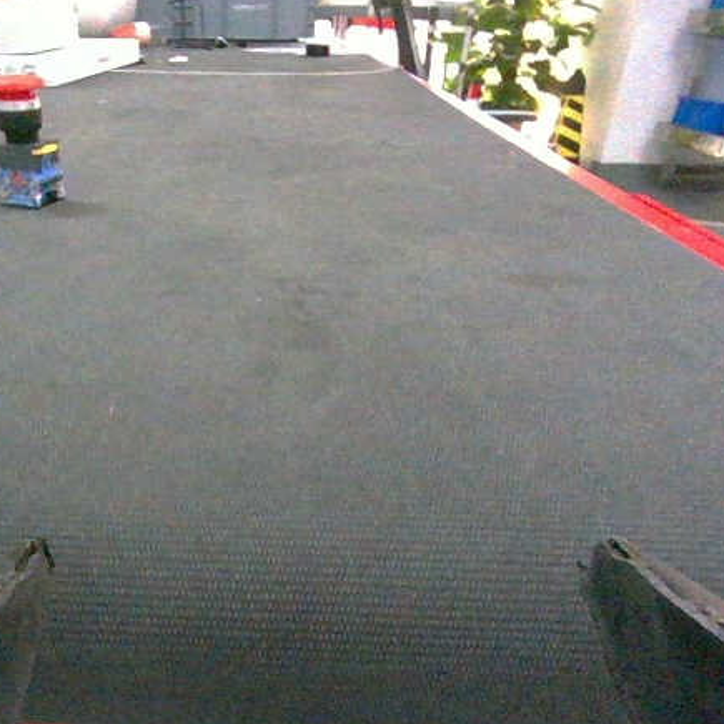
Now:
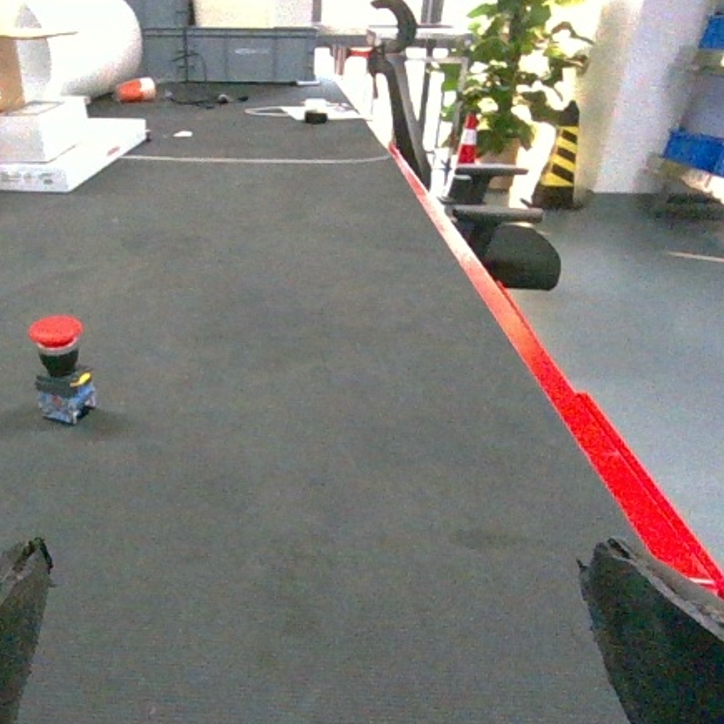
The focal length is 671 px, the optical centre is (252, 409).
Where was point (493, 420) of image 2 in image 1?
[536, 209]
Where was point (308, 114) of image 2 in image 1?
[309, 46]
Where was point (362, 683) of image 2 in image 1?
[397, 384]
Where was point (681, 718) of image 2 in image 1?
on the gripper
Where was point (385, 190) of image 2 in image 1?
[393, 87]
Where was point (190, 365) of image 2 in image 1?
[178, 177]
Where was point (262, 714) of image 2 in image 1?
[261, 409]
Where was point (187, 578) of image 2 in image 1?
[164, 306]
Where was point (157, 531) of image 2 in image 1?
[129, 275]
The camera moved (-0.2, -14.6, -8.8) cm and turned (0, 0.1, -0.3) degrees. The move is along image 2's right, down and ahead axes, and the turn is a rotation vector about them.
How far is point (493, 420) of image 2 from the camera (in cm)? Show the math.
Match in image 1: (536, 209)
Lens distortion: small
Corrected for the turn = (536, 209) rotated by (0, -0.1, 0.3) degrees = (536, 211)
Shift in y = 211 − 420 = -209 px
Pixels from centre = 211 − 409 = -198 px
Depth = (focal length × move down − pixels from centre × move ahead) ÷ shift = (671 × (-14.6) − (-198) × (-8.8)) ÷ (-209) = (-9796.6 − 1742.4) ÷ (-209) = -11539 ÷ (-209) = 55.2 cm
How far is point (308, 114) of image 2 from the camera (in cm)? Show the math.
Match in image 1: (309, 46)
Lens distortion: small
Corrected for the turn = (309, 46) rotated by (0, -0.1, 0.3) degrees = (310, 46)
Shift in y = 46 − 114 = -68 px
Pixels from centre = 46 − 409 = -363 px
Depth = (focal length × move down − pixels from centre × move ahead) ÷ shift = (671 × (-14.6) − (-363) × (-8.8)) ÷ (-68) = (-9796.6 − 3194.4) ÷ (-68) = -12991 ÷ (-68) = 191.0 cm
